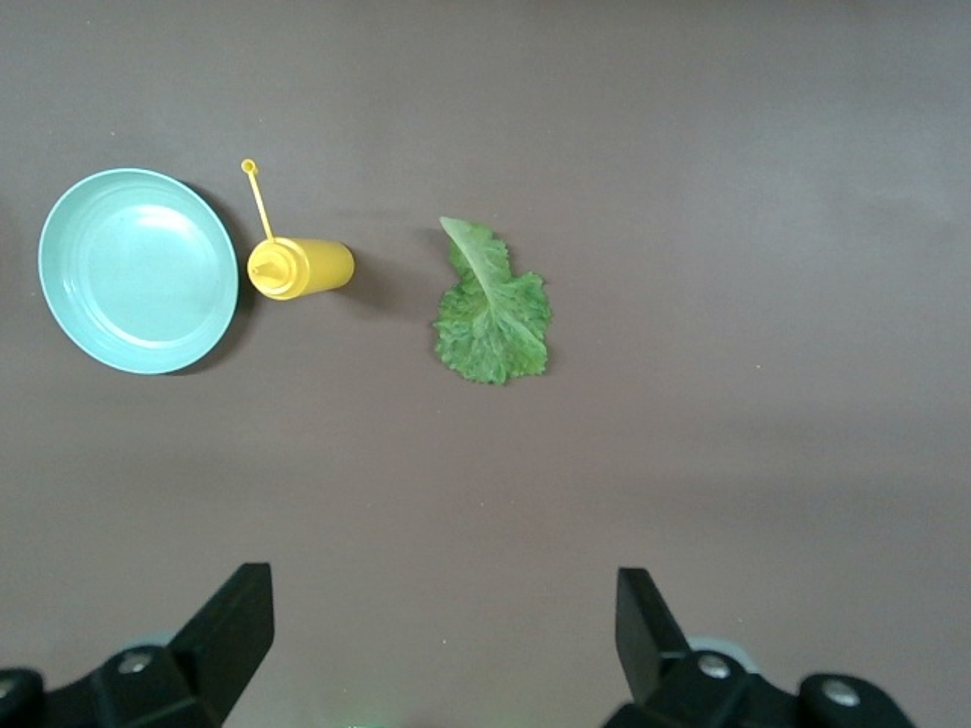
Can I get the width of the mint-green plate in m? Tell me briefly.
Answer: The mint-green plate: about 0.200m.
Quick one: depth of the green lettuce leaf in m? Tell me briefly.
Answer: Roughly 0.565m from the viewpoint.
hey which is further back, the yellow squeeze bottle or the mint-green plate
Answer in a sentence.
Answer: I'd go with the mint-green plate.
